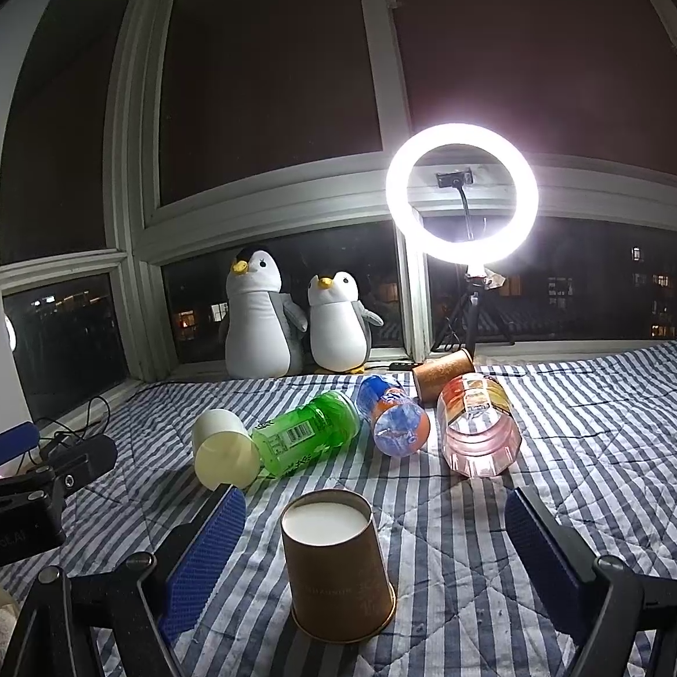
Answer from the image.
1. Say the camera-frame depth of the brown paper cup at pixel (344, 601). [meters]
Its depth is about 0.179 m.
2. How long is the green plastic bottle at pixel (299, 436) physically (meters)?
Around 0.124 m long.
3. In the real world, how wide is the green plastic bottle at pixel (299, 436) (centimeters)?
Just about 6.1 cm.
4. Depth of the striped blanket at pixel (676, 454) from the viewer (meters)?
Looks like 0.297 m.
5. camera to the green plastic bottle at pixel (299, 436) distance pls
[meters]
I'd say 0.383 m.
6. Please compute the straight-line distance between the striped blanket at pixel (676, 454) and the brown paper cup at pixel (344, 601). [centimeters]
Around 38.7 cm, point to point.
